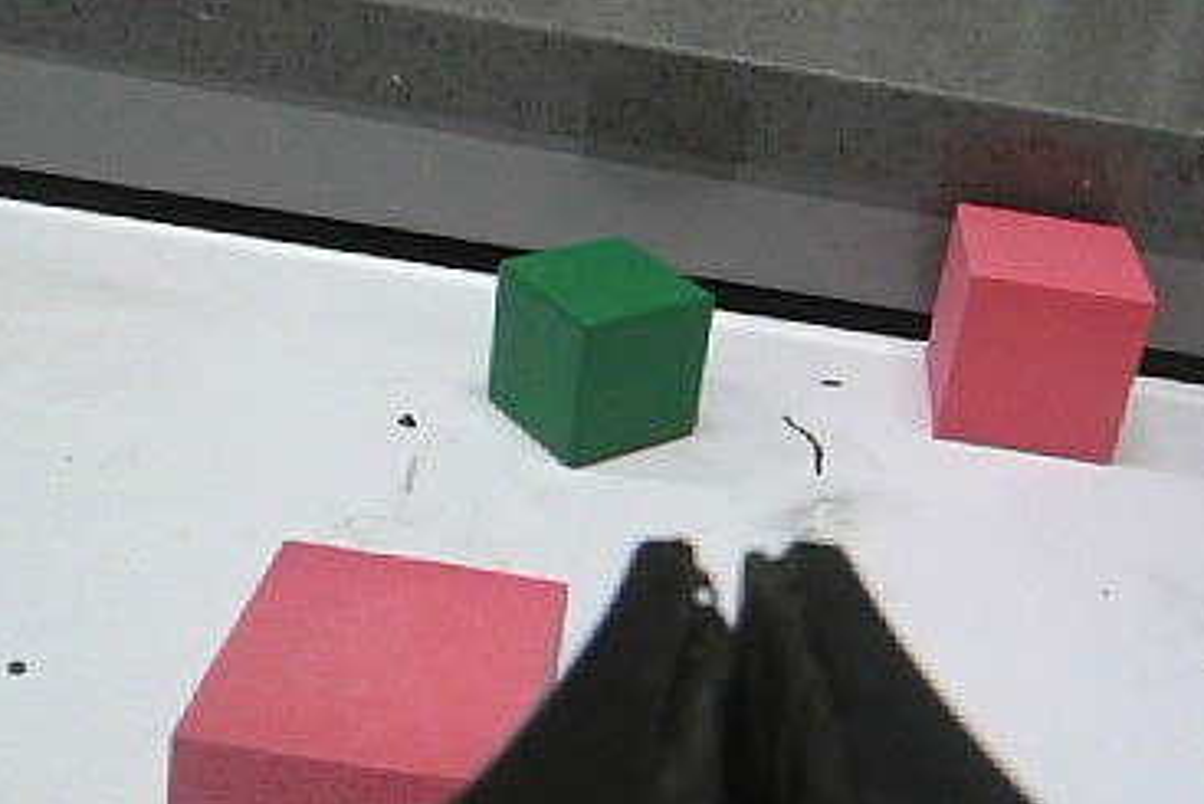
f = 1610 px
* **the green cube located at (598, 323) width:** 0.065 m
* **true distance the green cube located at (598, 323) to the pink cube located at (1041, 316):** 0.143 m
